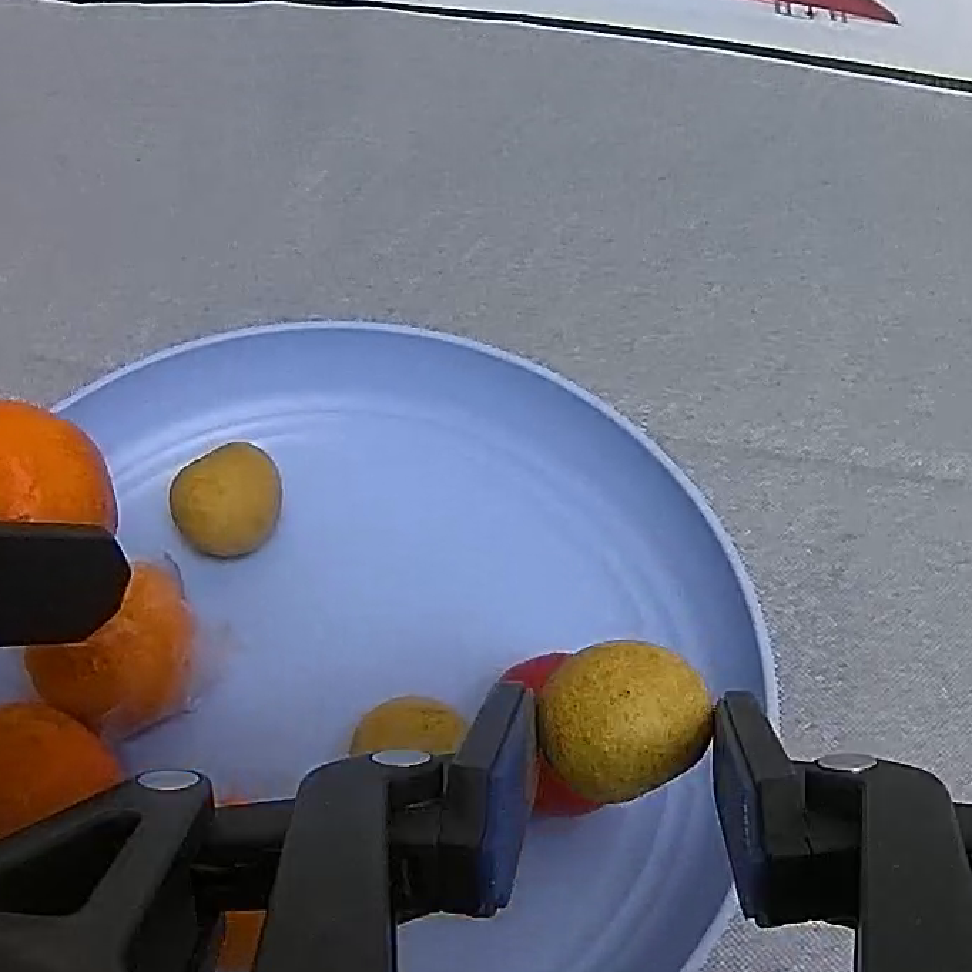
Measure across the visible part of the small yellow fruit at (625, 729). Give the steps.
Actual size ≈ 2.2 cm
Edges: (618, 642), (632, 800)
Size in the image = sqrt((632 - 618)^2 + (800 - 642)^2) = 159 px
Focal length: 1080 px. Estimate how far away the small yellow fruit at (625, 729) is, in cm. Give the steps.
Distance = focal length * actual size / size in the image = 1080 * 2.2 / 159 = 14.9 cm
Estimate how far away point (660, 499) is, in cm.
25.8
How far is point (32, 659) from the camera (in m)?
0.203
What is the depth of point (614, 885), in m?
0.218
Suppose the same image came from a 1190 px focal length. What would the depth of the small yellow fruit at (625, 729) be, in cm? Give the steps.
Distance = focal length * actual size / size in the image = 1190 * 2.2 / 159 = 16.5 cm
